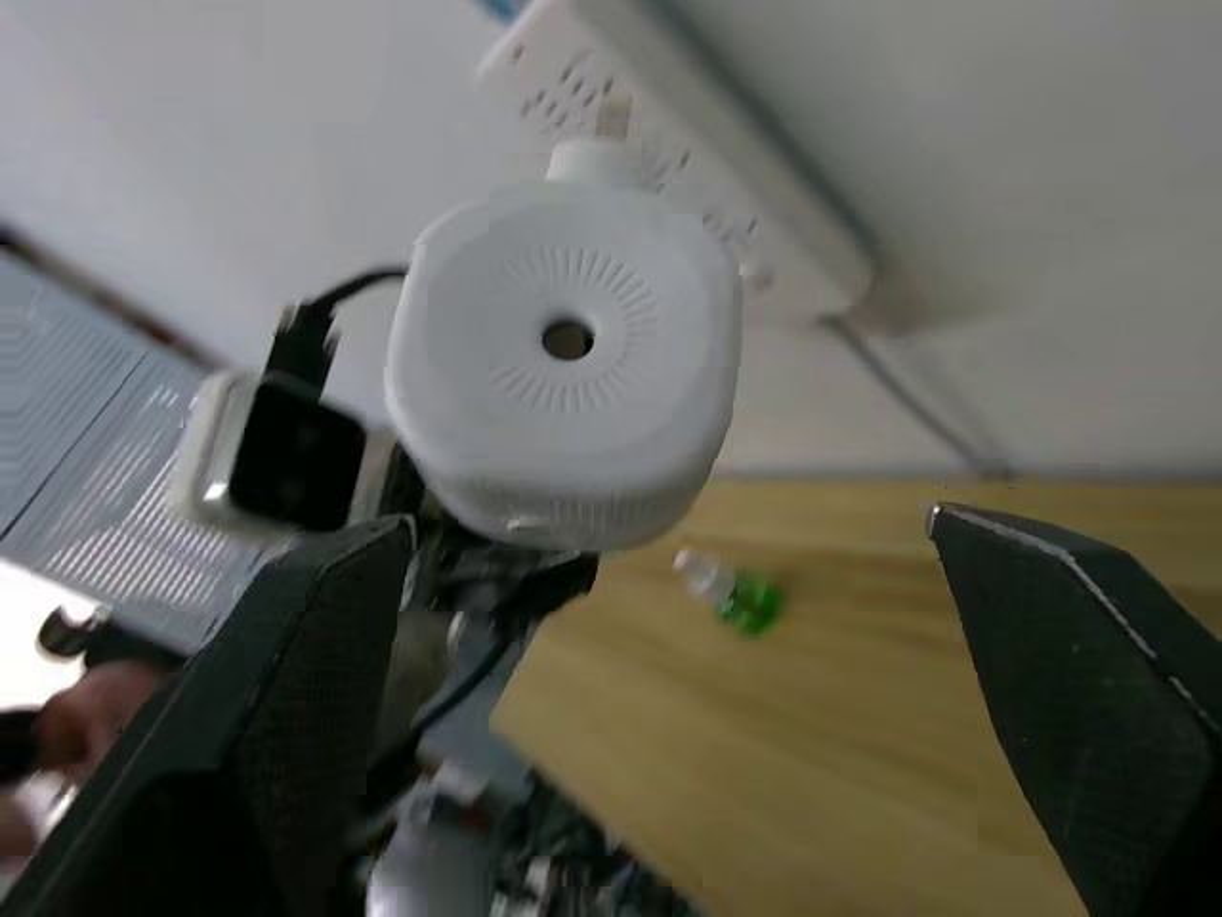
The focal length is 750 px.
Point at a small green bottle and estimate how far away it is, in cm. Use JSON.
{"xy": [745, 600], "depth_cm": 51.3}
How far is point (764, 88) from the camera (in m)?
0.289
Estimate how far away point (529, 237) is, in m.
0.128
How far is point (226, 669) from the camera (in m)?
0.064
